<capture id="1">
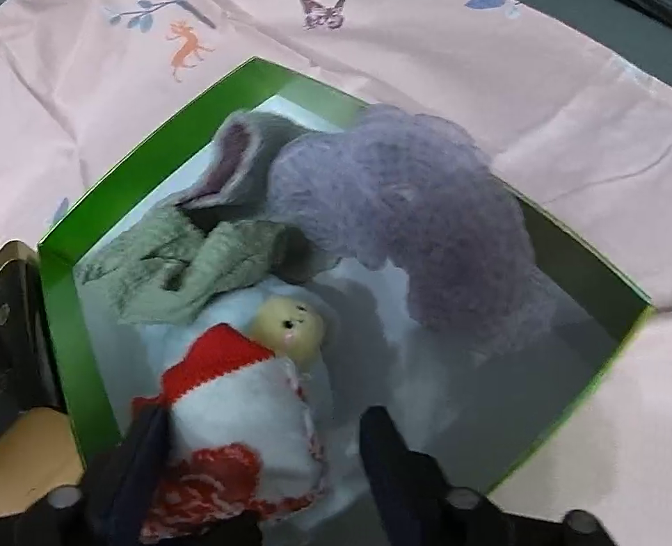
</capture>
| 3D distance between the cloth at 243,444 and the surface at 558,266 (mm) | 129 |
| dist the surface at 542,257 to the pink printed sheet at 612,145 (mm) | 170 |
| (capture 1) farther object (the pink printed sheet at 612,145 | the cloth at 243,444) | pink printed sheet |
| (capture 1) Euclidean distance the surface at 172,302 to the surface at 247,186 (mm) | 55 |
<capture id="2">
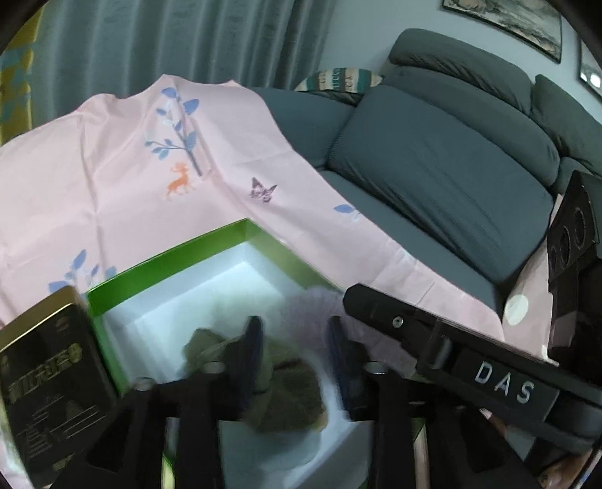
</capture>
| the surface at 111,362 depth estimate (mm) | 122 |
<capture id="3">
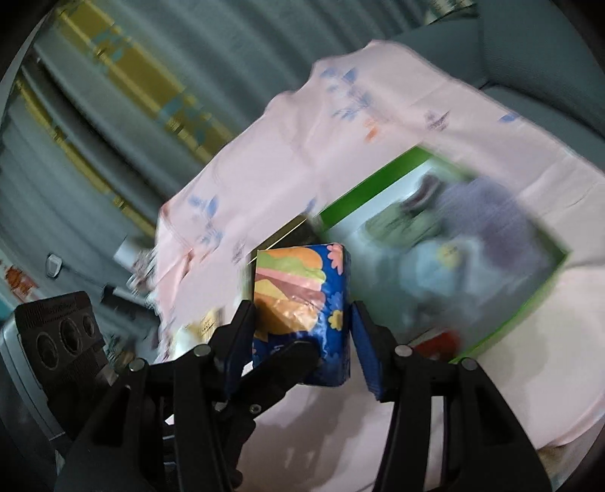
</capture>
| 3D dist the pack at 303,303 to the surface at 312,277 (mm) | 13 |
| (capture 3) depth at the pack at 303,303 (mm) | 110 |
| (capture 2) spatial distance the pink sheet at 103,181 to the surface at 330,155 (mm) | 634 |
